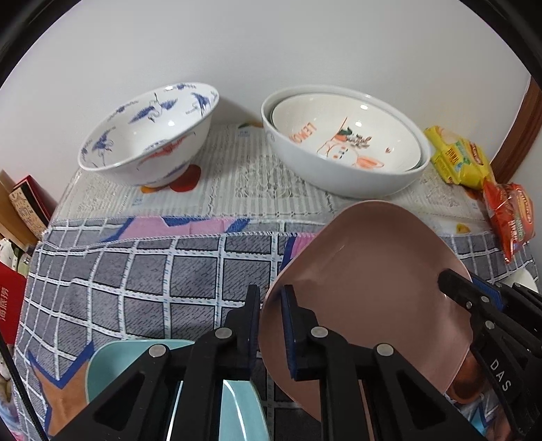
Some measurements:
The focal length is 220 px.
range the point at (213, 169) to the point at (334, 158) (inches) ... 6
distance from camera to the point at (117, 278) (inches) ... 6
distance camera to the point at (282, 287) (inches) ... 5
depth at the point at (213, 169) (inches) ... 10
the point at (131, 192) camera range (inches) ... 9
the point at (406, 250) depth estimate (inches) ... 6
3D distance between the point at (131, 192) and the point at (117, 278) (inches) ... 5
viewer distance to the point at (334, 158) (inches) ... 10
